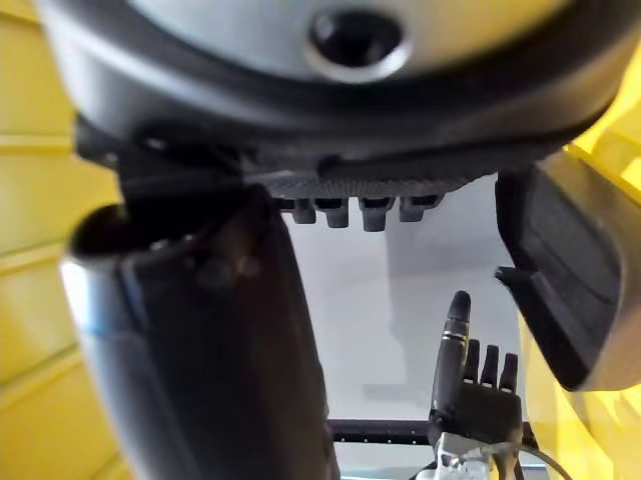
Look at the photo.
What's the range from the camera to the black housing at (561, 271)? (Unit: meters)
I'd estimate 0.122 m.
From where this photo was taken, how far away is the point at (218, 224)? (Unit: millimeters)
52 mm.
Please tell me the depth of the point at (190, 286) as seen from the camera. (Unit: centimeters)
The camera is 4.9 cm from the point at (190, 286).
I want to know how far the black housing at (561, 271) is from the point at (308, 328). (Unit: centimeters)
Roughly 10.7 cm.
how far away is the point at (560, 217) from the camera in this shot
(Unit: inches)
Around 4.7 in.
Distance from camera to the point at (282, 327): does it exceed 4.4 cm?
yes
